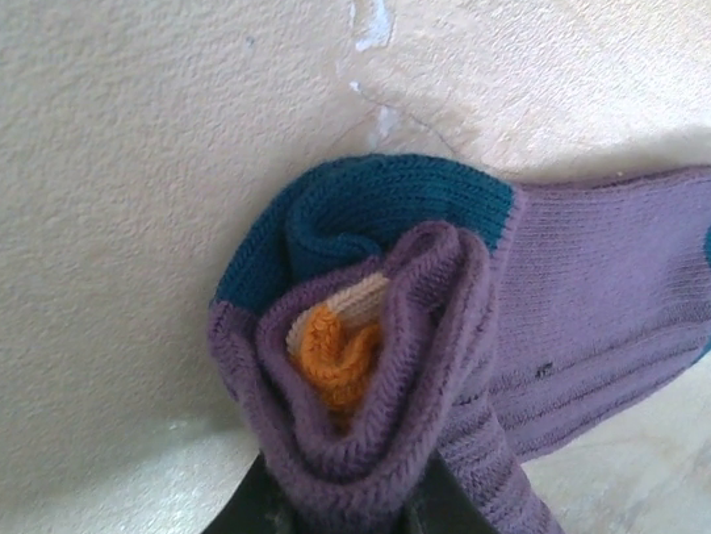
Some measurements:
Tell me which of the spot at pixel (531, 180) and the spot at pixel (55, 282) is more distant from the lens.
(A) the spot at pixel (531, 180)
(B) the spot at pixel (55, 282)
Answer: (A)
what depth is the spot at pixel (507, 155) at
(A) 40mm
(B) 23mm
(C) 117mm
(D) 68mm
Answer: (C)
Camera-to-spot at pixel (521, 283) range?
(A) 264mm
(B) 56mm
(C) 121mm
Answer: (C)
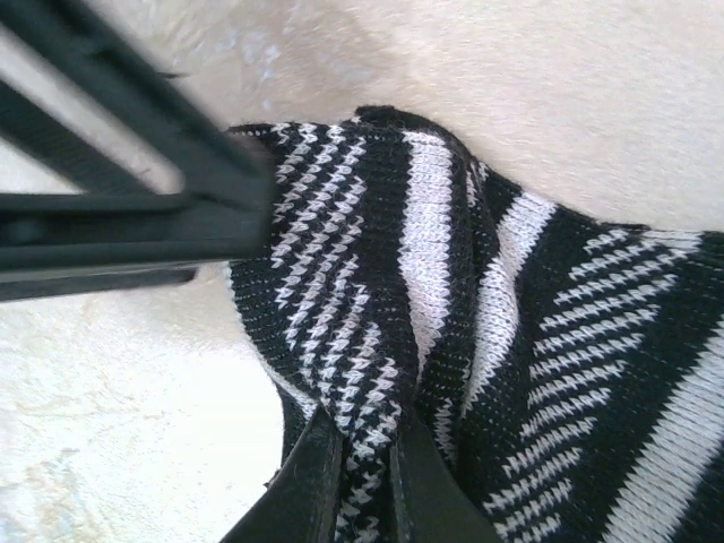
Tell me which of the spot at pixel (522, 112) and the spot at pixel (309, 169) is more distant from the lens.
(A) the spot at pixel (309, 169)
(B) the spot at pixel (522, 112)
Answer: (B)
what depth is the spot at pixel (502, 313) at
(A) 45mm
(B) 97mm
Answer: (B)
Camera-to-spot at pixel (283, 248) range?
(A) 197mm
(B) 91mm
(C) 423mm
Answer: (B)
